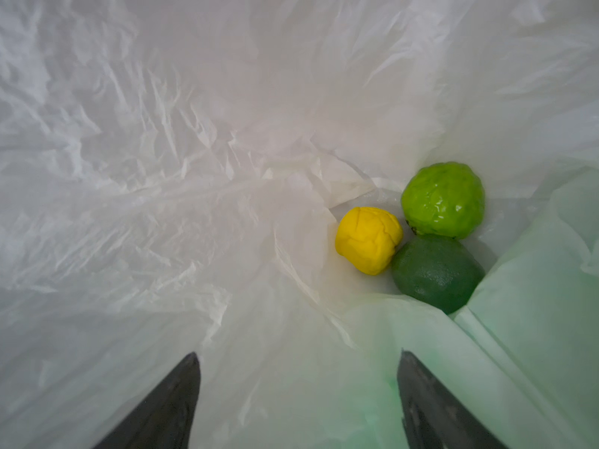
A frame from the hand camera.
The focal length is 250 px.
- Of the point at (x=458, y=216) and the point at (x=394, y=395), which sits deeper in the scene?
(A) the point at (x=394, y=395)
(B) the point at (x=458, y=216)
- B
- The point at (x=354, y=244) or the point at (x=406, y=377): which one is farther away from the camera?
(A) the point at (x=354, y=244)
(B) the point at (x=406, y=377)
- A
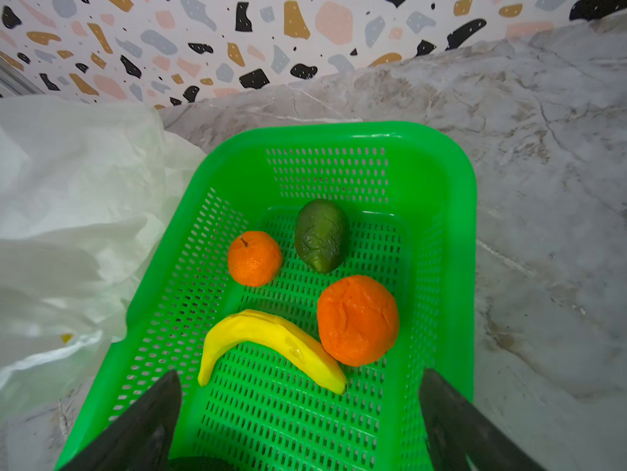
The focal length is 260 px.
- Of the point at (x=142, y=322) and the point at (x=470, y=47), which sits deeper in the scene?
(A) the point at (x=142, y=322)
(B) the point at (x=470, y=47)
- B
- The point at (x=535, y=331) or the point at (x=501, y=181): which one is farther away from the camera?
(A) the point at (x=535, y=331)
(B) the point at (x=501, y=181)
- B
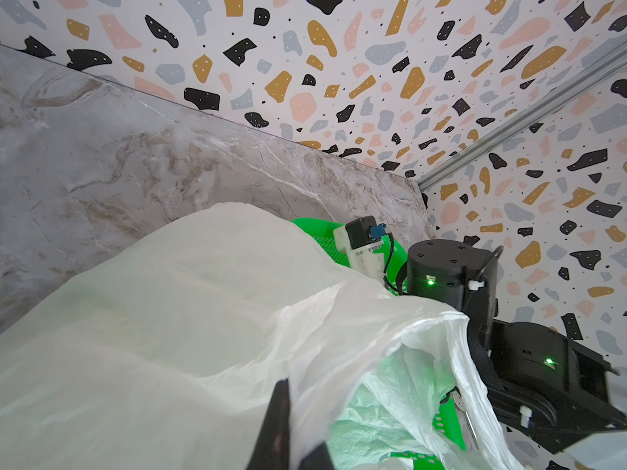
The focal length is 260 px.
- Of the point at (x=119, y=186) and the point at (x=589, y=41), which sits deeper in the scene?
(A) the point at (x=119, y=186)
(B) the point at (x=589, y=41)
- B
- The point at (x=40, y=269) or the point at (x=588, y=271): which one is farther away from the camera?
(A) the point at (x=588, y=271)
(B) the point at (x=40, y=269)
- A
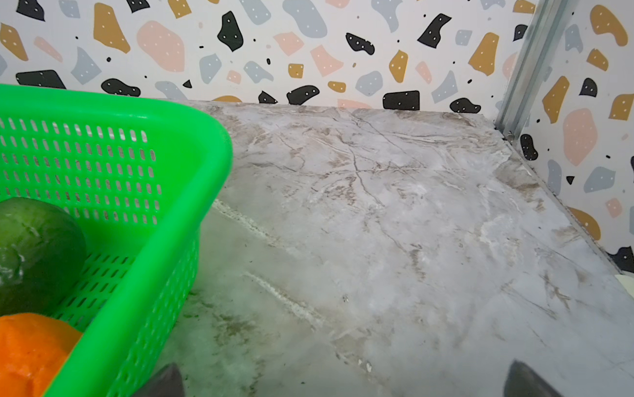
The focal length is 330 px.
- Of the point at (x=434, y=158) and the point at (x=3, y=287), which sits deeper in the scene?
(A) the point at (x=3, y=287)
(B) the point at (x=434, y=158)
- B
